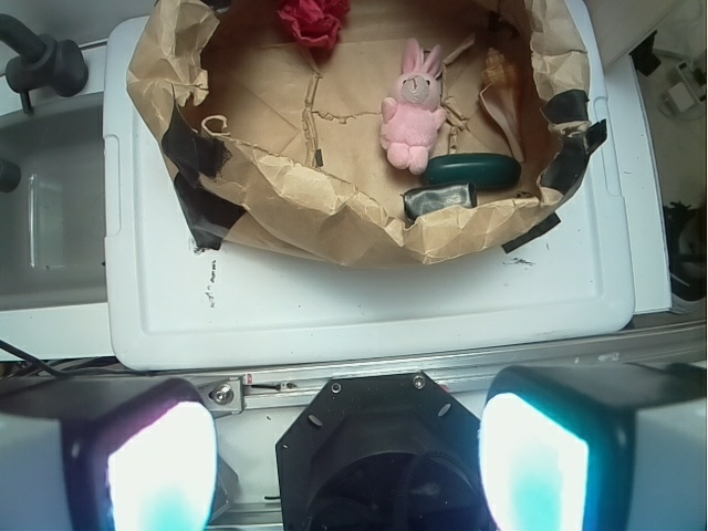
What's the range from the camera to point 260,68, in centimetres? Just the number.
28.3

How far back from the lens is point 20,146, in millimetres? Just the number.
307

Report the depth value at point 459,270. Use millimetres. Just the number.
286

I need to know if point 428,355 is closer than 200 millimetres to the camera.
No.

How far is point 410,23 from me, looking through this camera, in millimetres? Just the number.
283

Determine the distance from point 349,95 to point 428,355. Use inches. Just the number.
8.4

